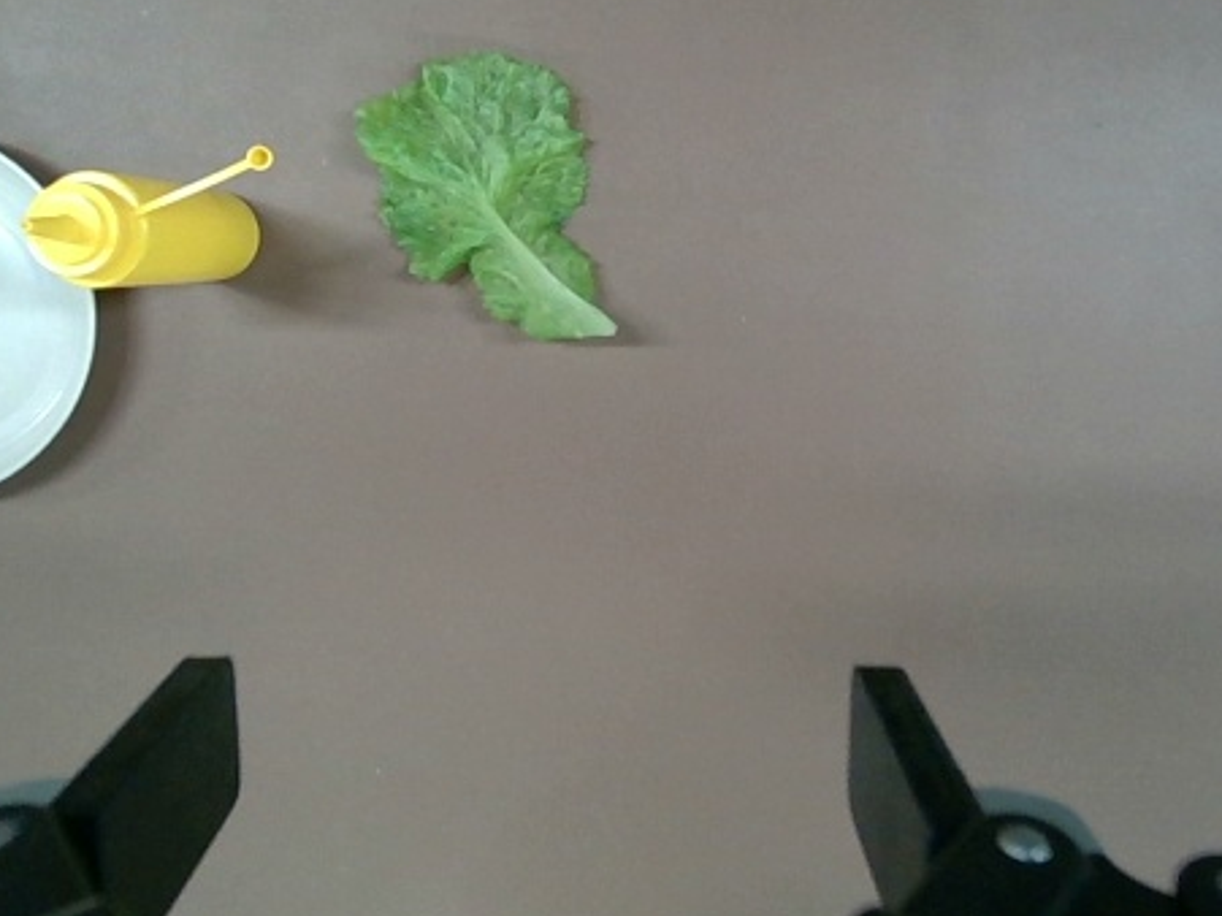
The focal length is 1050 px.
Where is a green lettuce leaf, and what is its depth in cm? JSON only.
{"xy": [472, 147], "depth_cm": 54.4}
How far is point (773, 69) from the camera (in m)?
0.557
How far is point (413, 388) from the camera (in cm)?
56.6
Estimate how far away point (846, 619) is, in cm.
57.1
